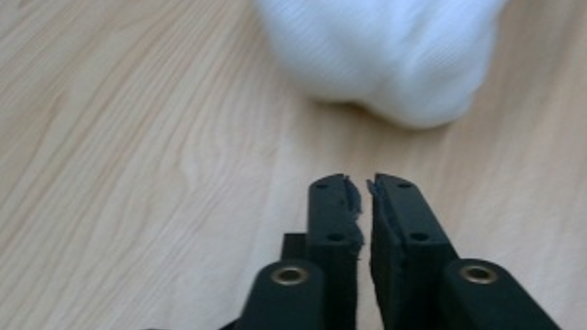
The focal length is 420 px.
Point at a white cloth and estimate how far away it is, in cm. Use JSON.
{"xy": [387, 51], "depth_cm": 13.5}
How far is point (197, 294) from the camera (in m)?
0.143
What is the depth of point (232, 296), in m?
0.142
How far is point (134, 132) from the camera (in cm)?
17.5
